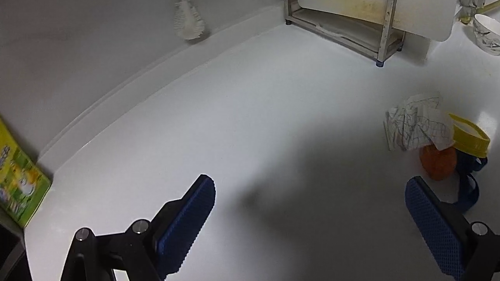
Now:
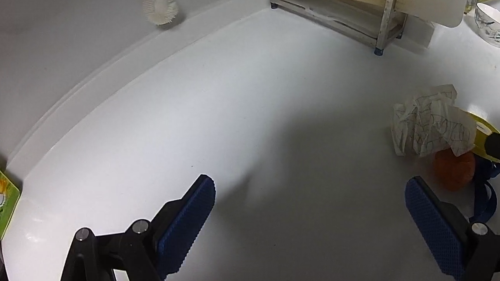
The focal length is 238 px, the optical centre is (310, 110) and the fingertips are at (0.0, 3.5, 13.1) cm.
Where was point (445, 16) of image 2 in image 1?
[436, 31]
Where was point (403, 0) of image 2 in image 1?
[399, 19]
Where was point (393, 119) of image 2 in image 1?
[387, 121]
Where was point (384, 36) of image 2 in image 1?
[384, 50]
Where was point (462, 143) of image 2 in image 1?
[444, 139]
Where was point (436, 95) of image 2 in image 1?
[423, 100]
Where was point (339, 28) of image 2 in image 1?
[345, 43]
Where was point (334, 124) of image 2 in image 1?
[338, 126]
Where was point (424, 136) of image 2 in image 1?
[411, 134]
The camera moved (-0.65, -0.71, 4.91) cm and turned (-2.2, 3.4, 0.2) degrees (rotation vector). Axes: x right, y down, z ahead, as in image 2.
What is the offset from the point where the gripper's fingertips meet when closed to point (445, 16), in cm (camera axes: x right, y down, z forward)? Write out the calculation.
Same point in image 1: (436, 31)
Lens distortion: too large to triangulate
Estimated depth ≈ 22.9 cm
Right of the camera ≈ 15.7 cm
Down from the camera ≈ -11.0 cm
Offset = (right, down, depth) − fingertips = (15.7, -11.0, 22.9) − (0.0, 3.5, 13.1) = (15.7, -14.5, 9.8) cm
Would closing now pinch that exact spot? no
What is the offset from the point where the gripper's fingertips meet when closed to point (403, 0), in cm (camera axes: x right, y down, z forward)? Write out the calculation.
Same point in image 1: (399, 19)
Lens distortion: too large to triangulate
Estimated depth ≈ 24.8 cm
Right of the camera ≈ 11.1 cm
Down from the camera ≈ -13.2 cm
Offset = (right, down, depth) − fingertips = (11.1, -13.2, 24.8) − (0.0, 3.5, 13.1) = (11.1, -16.7, 11.7) cm
Would closing now pinch that exact spot? no
